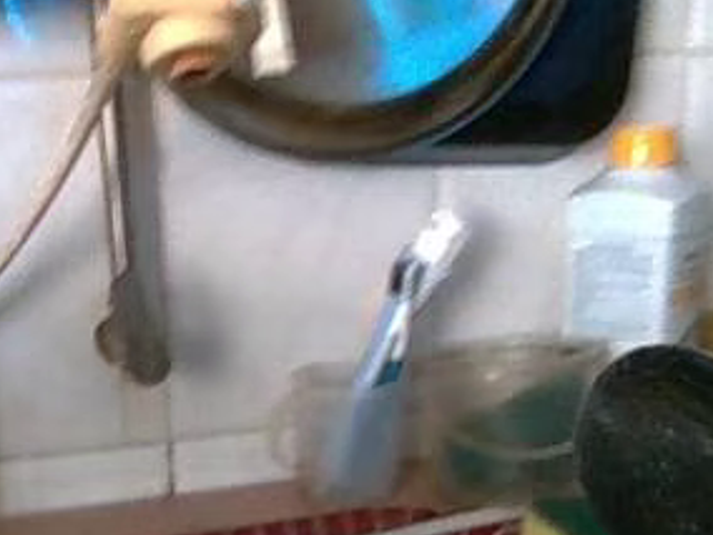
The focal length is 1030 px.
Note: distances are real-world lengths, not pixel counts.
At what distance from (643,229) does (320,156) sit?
7.99 inches

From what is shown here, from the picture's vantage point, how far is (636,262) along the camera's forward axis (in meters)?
0.660

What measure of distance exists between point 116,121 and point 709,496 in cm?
52.5

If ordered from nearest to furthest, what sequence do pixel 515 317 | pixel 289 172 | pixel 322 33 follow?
pixel 322 33, pixel 289 172, pixel 515 317

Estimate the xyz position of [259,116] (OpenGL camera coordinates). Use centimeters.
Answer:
(-5.7, 8.8, -59.1)

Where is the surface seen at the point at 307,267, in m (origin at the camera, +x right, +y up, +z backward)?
(-0.033, 0.000, -0.664)

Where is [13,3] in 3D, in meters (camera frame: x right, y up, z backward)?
(-0.197, 0.153, -0.567)

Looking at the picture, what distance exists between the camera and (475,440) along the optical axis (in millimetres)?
613

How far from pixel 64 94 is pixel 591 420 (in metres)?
0.533

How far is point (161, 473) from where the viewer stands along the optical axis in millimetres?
646

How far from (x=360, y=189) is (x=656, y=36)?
0.796 feet

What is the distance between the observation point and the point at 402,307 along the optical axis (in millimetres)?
605

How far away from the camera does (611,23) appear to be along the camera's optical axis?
0.670 metres

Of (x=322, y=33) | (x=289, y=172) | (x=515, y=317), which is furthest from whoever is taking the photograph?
(x=515, y=317)

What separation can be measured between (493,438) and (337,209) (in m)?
0.175

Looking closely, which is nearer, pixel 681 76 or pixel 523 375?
pixel 523 375

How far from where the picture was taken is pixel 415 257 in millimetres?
611

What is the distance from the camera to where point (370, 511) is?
2.080ft

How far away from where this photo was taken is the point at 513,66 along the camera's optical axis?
625mm

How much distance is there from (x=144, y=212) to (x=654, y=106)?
37.1 cm

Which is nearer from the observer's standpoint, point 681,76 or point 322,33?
point 322,33

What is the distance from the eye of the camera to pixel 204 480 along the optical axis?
0.658 m

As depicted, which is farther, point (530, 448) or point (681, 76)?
point (681, 76)
